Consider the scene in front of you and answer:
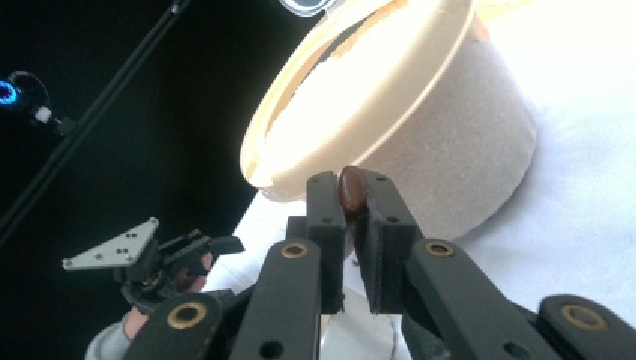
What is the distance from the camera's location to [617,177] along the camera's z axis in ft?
0.62

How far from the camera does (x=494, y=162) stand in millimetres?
196

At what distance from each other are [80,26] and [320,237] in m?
1.29

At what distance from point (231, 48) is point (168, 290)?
1.15 metres

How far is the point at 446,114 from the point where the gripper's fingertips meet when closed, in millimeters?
93

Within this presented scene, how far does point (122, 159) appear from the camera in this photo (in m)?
1.11

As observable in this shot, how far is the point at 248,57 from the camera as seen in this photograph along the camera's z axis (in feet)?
4.40

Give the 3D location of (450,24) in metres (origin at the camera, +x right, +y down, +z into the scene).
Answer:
(0.062, -0.072, 0.151)

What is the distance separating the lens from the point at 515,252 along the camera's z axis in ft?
0.69

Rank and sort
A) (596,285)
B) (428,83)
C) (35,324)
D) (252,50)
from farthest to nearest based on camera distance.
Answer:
(252,50), (35,324), (596,285), (428,83)

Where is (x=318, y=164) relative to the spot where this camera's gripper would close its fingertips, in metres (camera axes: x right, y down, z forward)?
(-0.008, -0.014, 0.056)

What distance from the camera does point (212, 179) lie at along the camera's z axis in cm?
129.6

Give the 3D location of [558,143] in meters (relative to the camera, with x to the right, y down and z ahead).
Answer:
(0.169, -0.025, 0.227)

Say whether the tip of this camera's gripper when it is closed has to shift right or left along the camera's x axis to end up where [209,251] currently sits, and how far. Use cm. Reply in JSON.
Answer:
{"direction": "left", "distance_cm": 14.4}

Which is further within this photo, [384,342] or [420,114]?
[384,342]

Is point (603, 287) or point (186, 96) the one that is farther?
point (186, 96)

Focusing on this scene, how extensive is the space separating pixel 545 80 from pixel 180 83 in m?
1.20

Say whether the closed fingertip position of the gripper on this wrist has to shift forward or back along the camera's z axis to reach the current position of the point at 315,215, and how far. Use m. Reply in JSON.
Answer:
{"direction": "back", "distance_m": 0.028}

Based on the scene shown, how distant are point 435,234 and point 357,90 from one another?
11.8 centimetres

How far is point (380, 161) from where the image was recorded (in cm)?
17.5

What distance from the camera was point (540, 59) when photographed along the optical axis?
28.0 cm

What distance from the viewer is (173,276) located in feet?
1.27

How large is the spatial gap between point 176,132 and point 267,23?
605mm

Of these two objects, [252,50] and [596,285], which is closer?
[596,285]

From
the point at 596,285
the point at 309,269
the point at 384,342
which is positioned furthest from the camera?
the point at 384,342

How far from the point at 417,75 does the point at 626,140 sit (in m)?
0.15

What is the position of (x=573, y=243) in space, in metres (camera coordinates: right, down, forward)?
(0.150, 0.038, 0.189)
